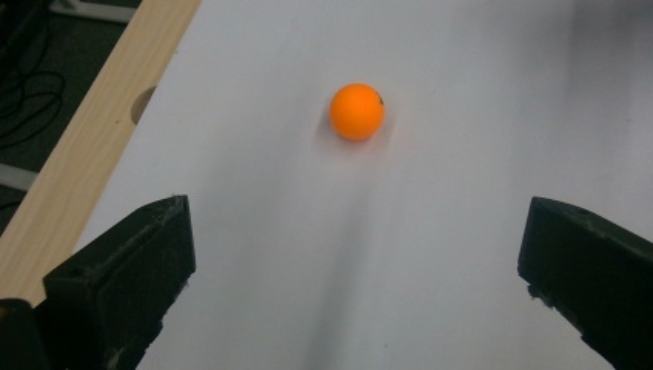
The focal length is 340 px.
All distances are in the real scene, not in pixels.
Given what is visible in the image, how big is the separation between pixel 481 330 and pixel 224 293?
0.173m

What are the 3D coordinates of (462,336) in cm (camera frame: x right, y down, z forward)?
(8.4, 9.4, 20.6)

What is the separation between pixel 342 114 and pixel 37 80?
1.611 m

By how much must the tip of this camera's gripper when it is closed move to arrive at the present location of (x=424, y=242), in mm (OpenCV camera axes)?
(58, 32, 116)

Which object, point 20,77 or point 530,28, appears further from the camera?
point 20,77

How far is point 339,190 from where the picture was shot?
0.833 ft

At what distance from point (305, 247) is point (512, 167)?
16.0 cm

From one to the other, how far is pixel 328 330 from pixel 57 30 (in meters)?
1.801

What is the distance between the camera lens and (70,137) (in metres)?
0.332

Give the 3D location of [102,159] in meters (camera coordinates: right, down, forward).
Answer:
(-0.213, -0.024, 0.315)

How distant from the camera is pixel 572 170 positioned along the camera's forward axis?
232 mm

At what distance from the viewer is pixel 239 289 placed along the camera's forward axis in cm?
23.8

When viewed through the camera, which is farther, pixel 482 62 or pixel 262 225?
pixel 482 62

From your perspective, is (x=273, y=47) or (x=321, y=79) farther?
(x=273, y=47)

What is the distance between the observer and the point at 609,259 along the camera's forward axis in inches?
2.38

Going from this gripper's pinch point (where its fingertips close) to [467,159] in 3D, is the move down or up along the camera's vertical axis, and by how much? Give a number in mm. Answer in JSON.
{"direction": "up", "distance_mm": 26}

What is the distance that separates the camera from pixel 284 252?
0.798 feet

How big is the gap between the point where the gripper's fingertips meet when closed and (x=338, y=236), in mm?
131

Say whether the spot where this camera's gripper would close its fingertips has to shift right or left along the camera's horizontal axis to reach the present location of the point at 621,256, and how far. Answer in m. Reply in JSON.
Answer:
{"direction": "right", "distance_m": 0.042}

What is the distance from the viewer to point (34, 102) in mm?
1266

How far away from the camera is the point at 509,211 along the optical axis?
0.751 ft

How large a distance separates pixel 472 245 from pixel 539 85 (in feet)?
0.466

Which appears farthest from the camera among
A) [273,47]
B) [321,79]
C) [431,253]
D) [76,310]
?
[273,47]

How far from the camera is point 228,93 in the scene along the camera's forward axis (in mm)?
306

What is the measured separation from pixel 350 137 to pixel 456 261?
0.112 metres

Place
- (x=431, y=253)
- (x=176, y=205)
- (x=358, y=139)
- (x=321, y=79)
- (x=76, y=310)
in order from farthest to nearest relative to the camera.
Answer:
1. (x=321, y=79)
2. (x=358, y=139)
3. (x=431, y=253)
4. (x=176, y=205)
5. (x=76, y=310)

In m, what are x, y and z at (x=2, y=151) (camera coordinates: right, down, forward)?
(-1.166, -0.120, 1.194)
